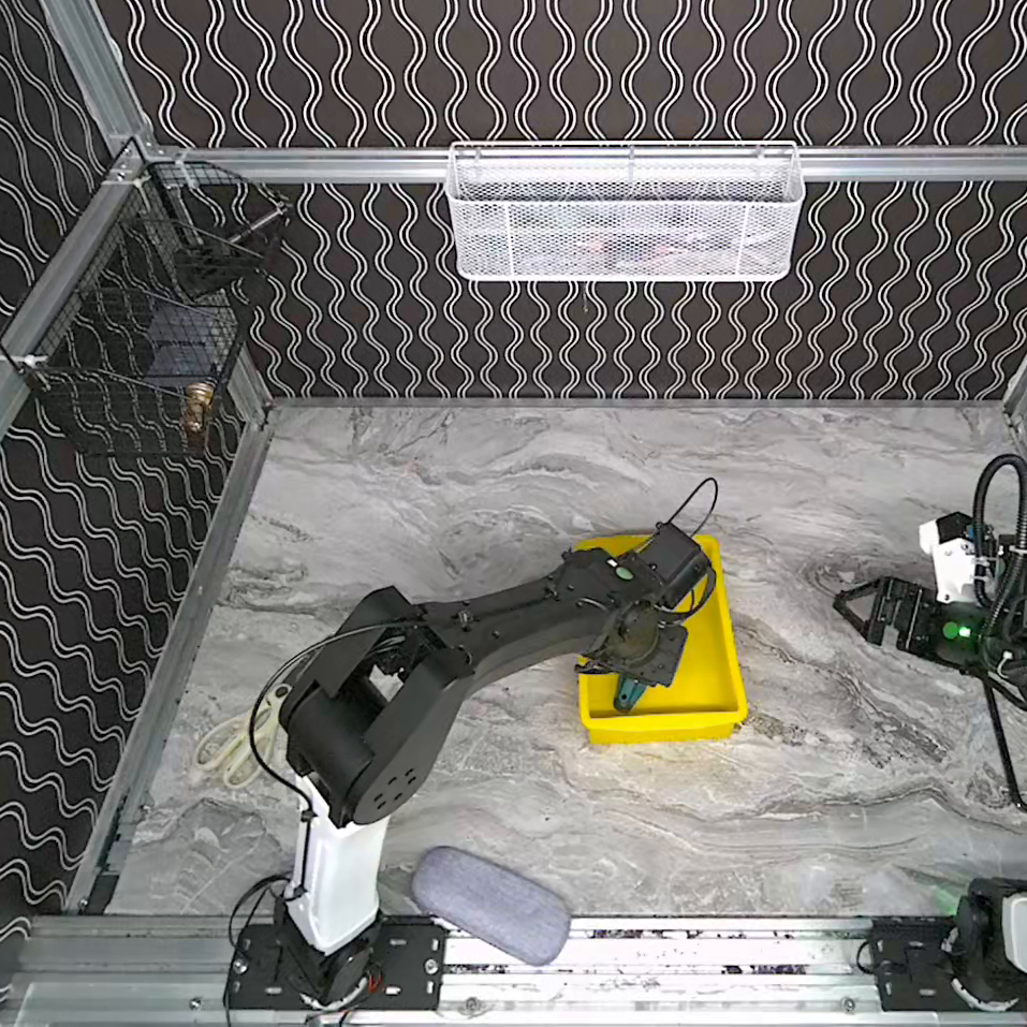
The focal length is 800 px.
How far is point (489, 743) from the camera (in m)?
0.900
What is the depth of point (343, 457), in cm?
116.4
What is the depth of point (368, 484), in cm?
113.5
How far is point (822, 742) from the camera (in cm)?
89.9
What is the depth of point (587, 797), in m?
0.861
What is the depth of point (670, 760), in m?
0.887
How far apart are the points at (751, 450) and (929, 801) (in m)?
0.520
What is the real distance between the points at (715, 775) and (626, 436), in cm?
51.2
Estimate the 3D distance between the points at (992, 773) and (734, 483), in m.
0.477
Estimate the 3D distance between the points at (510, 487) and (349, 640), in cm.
61.5
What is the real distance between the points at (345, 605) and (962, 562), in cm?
71.7
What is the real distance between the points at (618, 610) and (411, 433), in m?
0.641
